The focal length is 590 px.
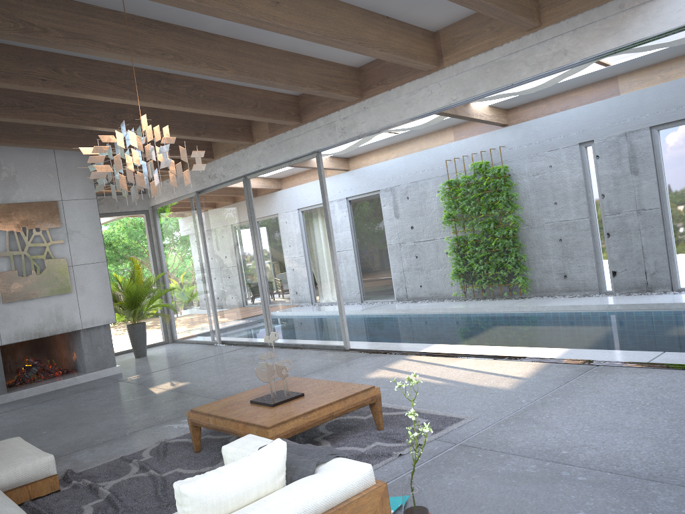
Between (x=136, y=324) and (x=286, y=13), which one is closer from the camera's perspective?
(x=286, y=13)

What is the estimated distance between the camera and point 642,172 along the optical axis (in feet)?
29.4

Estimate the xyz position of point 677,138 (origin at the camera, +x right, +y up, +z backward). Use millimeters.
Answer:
(4872, 1724, -8616)

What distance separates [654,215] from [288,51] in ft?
19.8

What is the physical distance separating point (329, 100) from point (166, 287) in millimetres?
5966

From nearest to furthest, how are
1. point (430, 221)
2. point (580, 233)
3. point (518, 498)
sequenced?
point (518, 498), point (580, 233), point (430, 221)

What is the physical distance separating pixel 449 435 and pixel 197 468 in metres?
1.82

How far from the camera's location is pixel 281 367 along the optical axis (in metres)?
4.48

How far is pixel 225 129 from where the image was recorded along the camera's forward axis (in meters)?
8.55

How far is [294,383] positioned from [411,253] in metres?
7.87

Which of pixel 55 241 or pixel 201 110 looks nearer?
pixel 201 110

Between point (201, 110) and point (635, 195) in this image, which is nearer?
point (201, 110)

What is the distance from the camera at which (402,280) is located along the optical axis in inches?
505

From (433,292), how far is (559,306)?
3415 millimetres

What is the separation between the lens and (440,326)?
30.4ft

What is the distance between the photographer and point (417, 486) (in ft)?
8.93

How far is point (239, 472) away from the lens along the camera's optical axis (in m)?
2.31

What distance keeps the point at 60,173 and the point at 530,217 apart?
7.65 metres

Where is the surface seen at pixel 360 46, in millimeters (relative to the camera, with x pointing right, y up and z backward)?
(164, 1943, -5479)

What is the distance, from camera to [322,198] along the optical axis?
8.11 meters

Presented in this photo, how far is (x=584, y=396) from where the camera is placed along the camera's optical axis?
15.1ft

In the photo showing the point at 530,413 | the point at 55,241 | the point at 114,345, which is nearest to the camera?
the point at 530,413

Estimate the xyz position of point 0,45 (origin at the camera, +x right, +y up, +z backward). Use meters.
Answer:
(-3.23, 2.00, -5.61)
